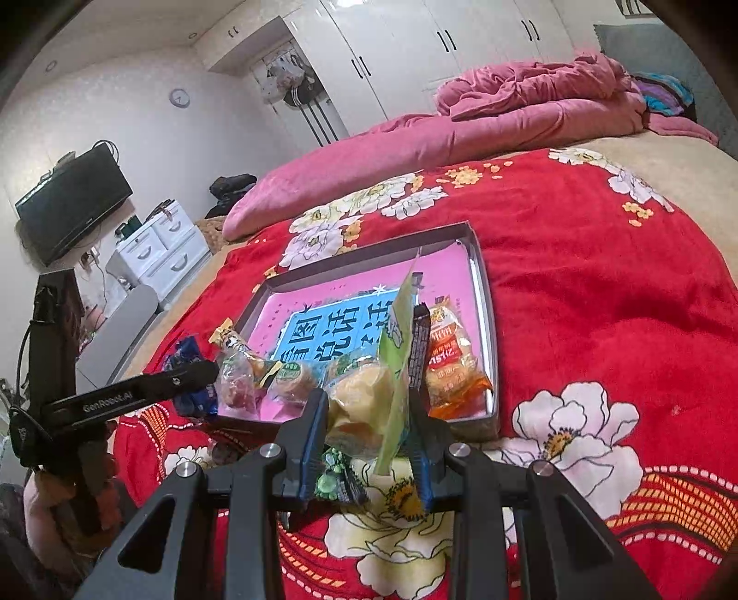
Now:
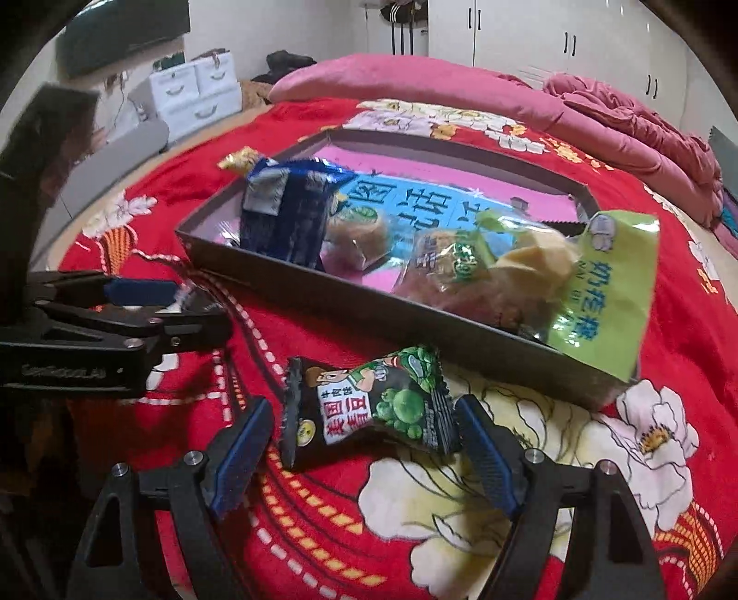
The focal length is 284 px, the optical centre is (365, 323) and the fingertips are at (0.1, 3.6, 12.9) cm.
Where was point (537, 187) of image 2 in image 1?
[429, 250]
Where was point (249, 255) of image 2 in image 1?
[237, 420]
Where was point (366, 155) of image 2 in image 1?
[299, 292]
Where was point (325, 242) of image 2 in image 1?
[276, 397]
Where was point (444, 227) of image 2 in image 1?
[353, 343]
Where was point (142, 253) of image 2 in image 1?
[176, 426]
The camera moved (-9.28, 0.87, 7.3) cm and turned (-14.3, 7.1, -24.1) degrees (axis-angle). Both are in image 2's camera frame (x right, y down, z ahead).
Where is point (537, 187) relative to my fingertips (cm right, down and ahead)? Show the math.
In image 1: (429, 250)
Lens distortion: too large to triangulate
Depth ≈ 22.5 cm
Right of the camera ≈ 17.4 cm
Down from the camera ≈ -13.8 cm
Offset = (right, down, depth) - fingertips = (17.4, -13.8, 22.5) - (0.1, 3.6, 12.9) = (17.3, -17.4, 9.6) cm
Between the fingers? no
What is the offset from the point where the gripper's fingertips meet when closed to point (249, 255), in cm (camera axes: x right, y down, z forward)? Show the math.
In image 1: (237, 420)
Lens distortion: too large to triangulate
Depth ≈ 14.1 cm
Right of the camera ≈ -6.3 cm
Down from the camera ≈ -3.7 cm
Offset = (right, down, depth) - fingertips = (-6.3, -3.7, 14.1) - (0.1, 3.6, 12.9) = (-6.4, -7.3, 1.2) cm
Between the fingers? no
